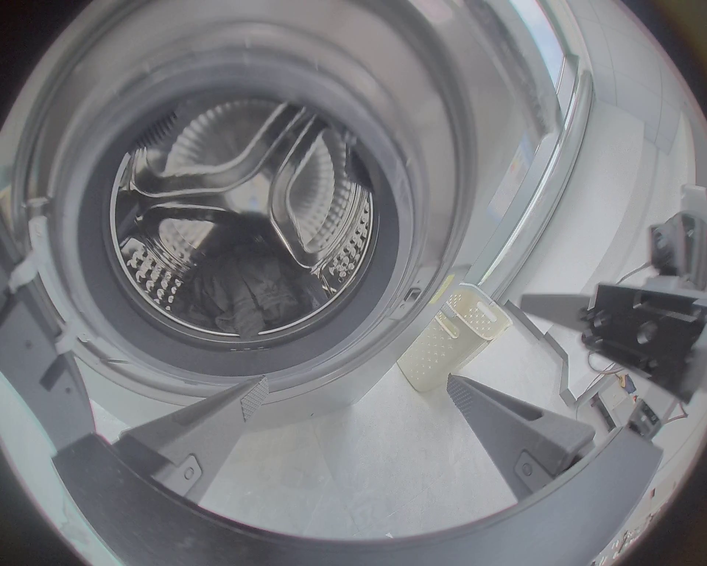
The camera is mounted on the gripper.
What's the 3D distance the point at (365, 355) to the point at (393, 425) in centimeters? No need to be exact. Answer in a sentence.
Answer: A string stretched from the point at (365, 355) to the point at (393, 425) would measure 41 cm.
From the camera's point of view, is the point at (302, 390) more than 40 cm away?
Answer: No
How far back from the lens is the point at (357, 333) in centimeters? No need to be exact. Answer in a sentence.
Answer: The photo places the point at (357, 333) at a depth of 25 cm.
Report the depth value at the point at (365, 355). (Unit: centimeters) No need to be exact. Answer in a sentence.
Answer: The point at (365, 355) lies at roughly 30 cm from the camera.
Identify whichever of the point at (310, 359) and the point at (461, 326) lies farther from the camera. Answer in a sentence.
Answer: Ranking the point at (310, 359) and the point at (461, 326) by depth, the farther comes out as the point at (461, 326).
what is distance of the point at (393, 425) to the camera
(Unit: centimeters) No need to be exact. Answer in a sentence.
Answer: The estimated depth of the point at (393, 425) from the camera is 52 cm.
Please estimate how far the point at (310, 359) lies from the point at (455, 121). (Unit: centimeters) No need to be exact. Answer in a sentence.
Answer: Going straight from the point at (310, 359) to the point at (455, 121) covers 31 cm.
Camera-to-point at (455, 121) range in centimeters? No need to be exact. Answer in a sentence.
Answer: Seen from the camera, the point at (455, 121) lies at a depth of 11 cm.
